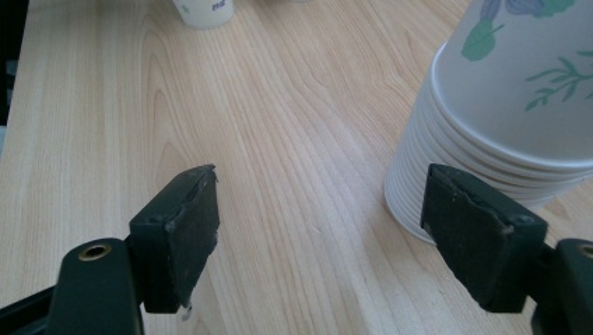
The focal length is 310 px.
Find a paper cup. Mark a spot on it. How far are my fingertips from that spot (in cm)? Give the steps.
Where the fingertips would meet: at (319, 184), depth ≈ 11.2 cm
Paper cup: at (206, 14), depth ≈ 28.9 cm
Ahead = object depth - fingertip depth = 28.9 - 11.2 = 17.7 cm
Right of the fingertips ≈ -9.4 cm
Down from the fingertips ≈ -15.3 cm
Distance = √(ahead² + right² + down²) = √(17.7² + (-9.4)² + (-15.3)²) = 25.2 cm
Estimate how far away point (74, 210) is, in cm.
20.6
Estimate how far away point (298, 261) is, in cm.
17.9
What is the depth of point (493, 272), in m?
0.069
